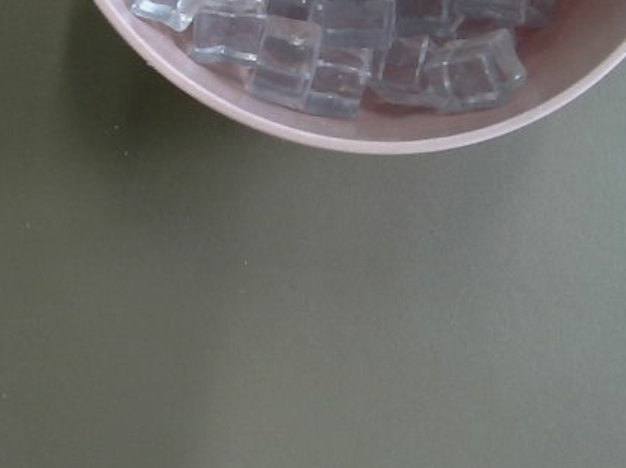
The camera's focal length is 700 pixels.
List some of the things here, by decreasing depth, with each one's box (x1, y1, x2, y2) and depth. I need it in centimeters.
clear plastic ice cube: [302, 48, 372, 119], 24.7 cm
clear plastic ice cube: [248, 18, 322, 109], 24.6 cm
clear plastic ice cube: [370, 35, 435, 106], 24.6 cm
clear plastic ice cube: [423, 30, 526, 113], 23.1 cm

